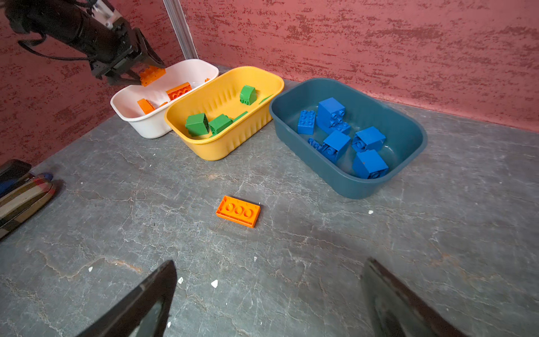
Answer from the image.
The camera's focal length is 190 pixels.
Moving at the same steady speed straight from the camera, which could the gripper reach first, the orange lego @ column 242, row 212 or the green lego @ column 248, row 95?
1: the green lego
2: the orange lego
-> 2: the orange lego
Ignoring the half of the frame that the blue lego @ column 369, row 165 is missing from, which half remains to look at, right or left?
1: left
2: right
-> 2: right
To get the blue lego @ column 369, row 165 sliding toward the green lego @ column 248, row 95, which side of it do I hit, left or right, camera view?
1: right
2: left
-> 1: right
